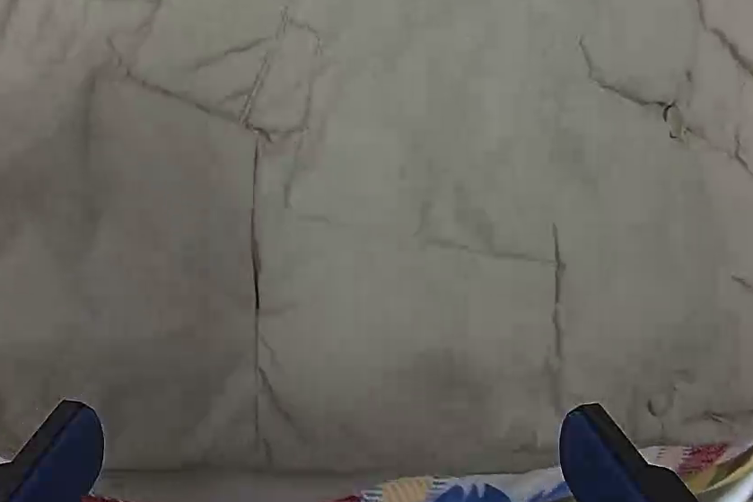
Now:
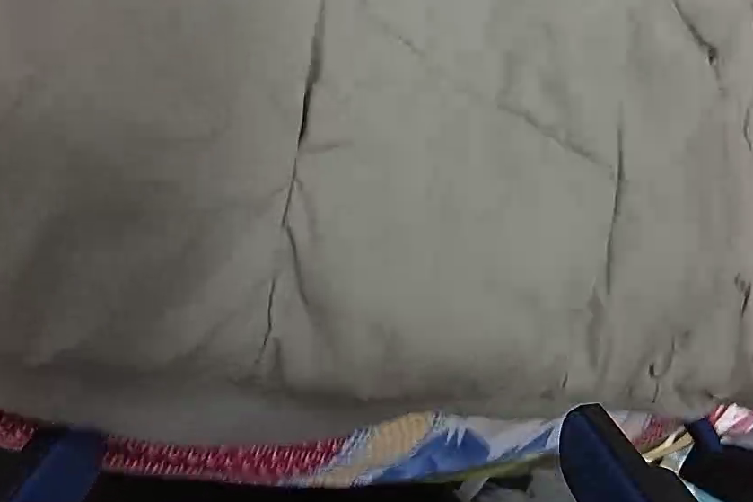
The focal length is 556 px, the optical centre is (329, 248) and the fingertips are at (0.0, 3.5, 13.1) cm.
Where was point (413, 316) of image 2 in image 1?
[368, 412]
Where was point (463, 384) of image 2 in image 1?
[425, 455]
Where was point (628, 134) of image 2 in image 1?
[561, 223]
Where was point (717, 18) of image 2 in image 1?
[655, 80]
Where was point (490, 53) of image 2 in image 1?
[404, 203]
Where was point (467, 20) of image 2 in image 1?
[378, 184]
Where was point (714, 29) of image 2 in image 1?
[656, 88]
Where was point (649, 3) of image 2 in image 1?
[564, 101]
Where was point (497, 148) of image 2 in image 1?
[420, 275]
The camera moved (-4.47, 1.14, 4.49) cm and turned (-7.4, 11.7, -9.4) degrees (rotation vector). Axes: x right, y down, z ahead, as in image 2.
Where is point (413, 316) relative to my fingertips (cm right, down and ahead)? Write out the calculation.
Match in image 1: (368, 412)
Lens distortion: small
Without the rotation = (368, 412) rotated by (7.4, -11.7, 9.4) degrees = (234, 333)
Parallax in x = 234 − 413 = -179 px
Pixels from centre = 234 − 329 = -95 px
Depth = (focal length × move right − pixels from centre × move ahead) ÷ parallax = (556 × (-4.47) − (-95) × 4.49) ÷ (-179) = (-2485.32 − (-426.55)) ÷ (-179) = -2058.77 ÷ (-179) = 11.5 cm
Right of the camera = (x − centre x) × depth ÷ focal length = (413 − 329) × 11.5 ÷ 556 = 1.7 cm
Down from the camera = (y − centre y) × depth ÷ focal length = (316 − 248) × 11.5 ÷ 556 = 1.4 cm
From the fingertips = (right, down, depth) − fingertips = (1.7, 1.4, 11.5) − (0.0, 3.5, 13.1) = (1.7, -2.1, -1.6) cm
Is that point where the fingertips would close? no
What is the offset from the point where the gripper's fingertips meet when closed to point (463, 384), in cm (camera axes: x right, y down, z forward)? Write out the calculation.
Match in image 1: (425, 455)
Lens distortion: small
Without the rotation = (425, 455) rotated by (7.4, -11.7, 9.4) degrees = (282, 378)
Parallax in x = 282 − 463 = -181 px
Pixels from centre = 282 − 329 = -47 px
Depth = (focal length × move right − pixels from centre × move ahead) ÷ parallax = (556 × (-4.47) − (-47) × 4.49) ÷ (-181) = (-2485.32 − (-211.03)) ÷ (-181) = -2274.29 ÷ (-181) = 12.6 cm
Right of the camera ≈ 3.2 cm
Down from the camera ≈ 3.2 cm
From the fingertips = (right, down, depth) − fingertips = (3.2, 3.2, 12.6) − (0.0, 3.5, 13.1) = (3.2, -0.3, -0.5) cm
Is that point where the fingertips would close? maybe
